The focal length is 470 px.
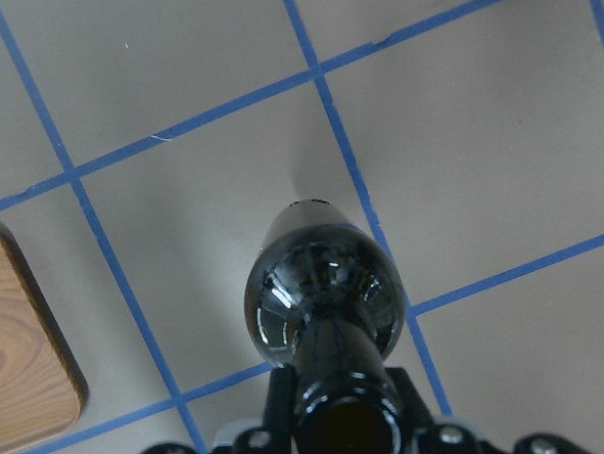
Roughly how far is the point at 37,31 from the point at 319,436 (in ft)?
1.428

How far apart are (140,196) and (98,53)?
13.0cm

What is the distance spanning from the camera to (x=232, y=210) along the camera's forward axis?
0.435m

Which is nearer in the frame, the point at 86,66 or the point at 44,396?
the point at 86,66

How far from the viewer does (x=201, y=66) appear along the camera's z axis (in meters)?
0.415

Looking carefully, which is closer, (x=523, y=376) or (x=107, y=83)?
(x=107, y=83)

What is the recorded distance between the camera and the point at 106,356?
461 millimetres

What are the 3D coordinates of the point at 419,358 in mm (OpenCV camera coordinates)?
(112, 125, 454)

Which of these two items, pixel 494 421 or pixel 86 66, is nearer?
pixel 86 66

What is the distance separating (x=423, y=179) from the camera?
427mm

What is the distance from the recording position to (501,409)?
0.461 meters

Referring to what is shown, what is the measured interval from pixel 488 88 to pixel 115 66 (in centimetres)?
32.6

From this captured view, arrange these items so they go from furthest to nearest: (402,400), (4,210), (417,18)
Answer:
(4,210), (417,18), (402,400)

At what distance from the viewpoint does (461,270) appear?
0.440 meters

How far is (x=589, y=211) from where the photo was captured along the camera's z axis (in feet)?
1.408

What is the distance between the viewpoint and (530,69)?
0.409 meters

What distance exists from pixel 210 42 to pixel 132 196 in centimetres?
15.5

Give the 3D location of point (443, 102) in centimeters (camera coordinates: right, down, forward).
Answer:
(12.4, -10.9, 41.5)

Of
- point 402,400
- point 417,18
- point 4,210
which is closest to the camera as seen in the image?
point 402,400

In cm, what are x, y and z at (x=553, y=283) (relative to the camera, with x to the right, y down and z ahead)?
(23.4, 5.3, 44.0)

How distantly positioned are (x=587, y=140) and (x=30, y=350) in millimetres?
553

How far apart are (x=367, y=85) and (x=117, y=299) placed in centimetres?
30.4

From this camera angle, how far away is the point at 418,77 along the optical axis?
41.2 centimetres
